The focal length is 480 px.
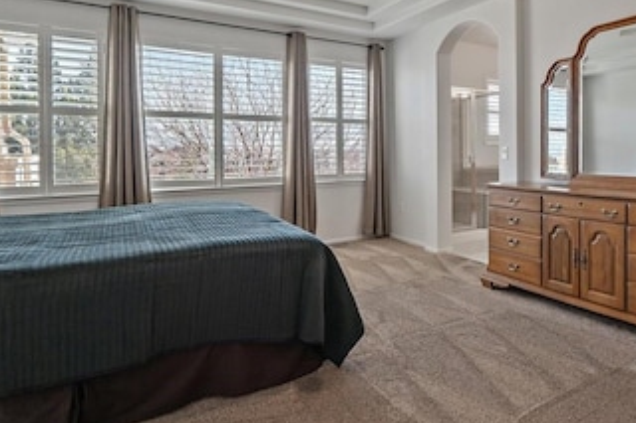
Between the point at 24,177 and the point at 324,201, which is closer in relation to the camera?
the point at 24,177

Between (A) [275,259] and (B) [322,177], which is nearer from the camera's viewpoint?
(A) [275,259]

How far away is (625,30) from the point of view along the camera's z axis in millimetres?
2830

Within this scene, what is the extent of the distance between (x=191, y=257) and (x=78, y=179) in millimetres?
3043

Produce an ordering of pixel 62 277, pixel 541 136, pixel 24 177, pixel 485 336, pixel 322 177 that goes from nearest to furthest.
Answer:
pixel 62 277 → pixel 485 336 → pixel 541 136 → pixel 24 177 → pixel 322 177

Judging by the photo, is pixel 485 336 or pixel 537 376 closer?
pixel 537 376

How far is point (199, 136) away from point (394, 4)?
2.40m

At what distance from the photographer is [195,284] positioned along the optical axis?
2.31 m

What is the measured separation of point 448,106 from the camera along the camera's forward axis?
4.99 m

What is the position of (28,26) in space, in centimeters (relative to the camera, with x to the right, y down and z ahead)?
(-236, -161, 462)

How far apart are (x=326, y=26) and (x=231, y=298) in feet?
12.5

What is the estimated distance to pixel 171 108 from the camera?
511 centimetres

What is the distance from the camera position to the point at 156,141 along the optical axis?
5.10m

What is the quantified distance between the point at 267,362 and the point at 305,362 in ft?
0.62

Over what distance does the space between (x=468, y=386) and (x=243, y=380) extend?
1.04 meters

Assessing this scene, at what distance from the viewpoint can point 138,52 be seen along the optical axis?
478 cm

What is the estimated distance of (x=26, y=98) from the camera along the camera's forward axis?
4.68 meters

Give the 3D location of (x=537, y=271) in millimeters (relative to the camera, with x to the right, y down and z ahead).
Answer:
(1584, 432, 3237)

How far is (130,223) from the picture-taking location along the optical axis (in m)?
3.09

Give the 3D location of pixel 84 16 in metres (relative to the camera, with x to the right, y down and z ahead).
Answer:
(-2.00, -1.78, 4.73)

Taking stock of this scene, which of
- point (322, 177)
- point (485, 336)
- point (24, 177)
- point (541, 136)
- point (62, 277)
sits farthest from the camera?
point (322, 177)

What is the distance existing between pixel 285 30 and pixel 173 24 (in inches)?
42.6

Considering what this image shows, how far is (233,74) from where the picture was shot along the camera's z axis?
527 cm
